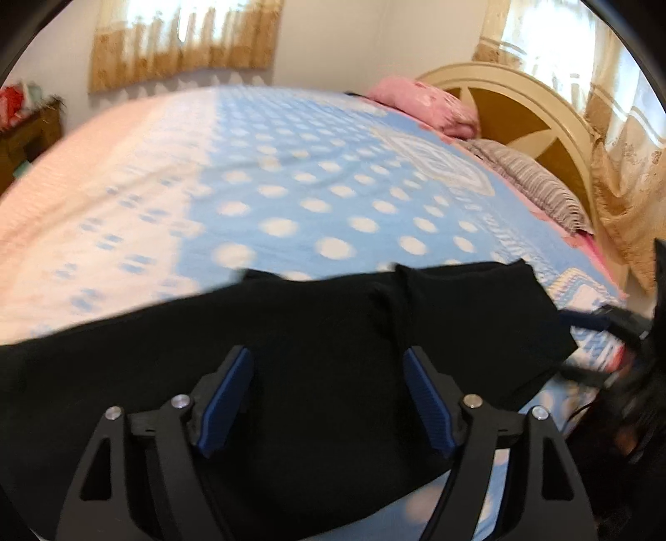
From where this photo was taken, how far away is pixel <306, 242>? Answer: approximately 23.0 centimeters
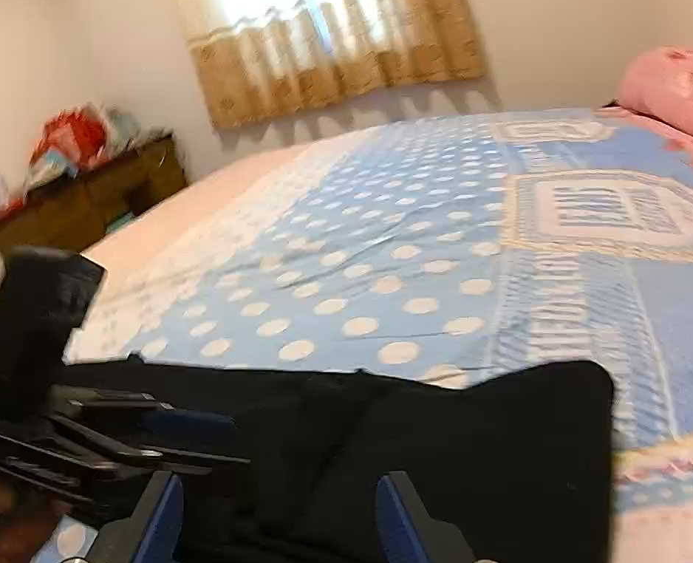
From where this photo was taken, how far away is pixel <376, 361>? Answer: approximately 34.2 centimeters
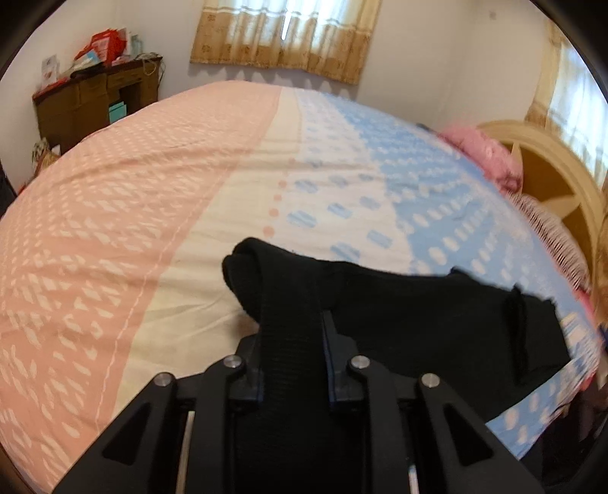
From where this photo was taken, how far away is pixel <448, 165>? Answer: approximately 63.7 centimeters
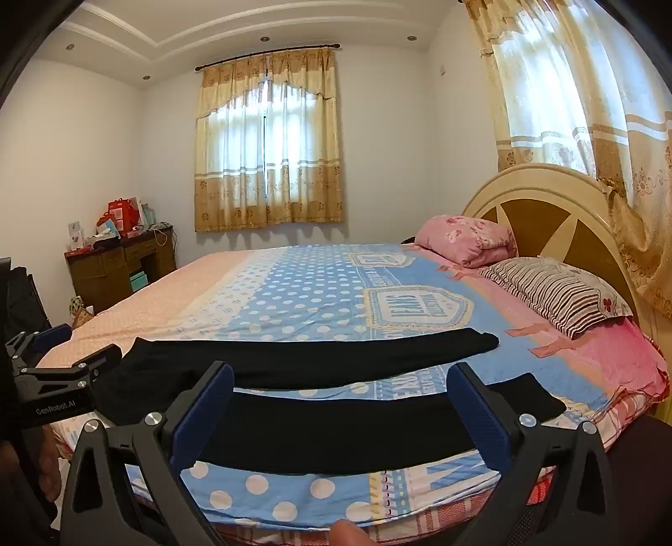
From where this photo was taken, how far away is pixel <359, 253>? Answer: approximately 146.4 centimeters
